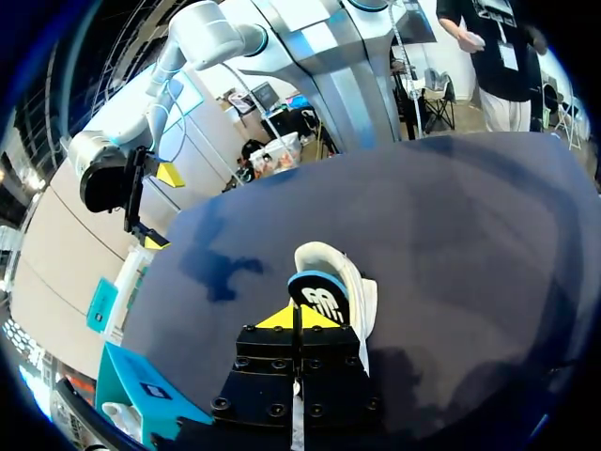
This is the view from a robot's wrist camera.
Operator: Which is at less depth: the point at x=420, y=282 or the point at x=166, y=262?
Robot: the point at x=420, y=282
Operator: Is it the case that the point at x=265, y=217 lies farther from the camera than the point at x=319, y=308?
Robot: yes
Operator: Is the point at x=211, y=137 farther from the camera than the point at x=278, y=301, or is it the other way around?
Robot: the point at x=211, y=137
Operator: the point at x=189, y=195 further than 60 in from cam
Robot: yes
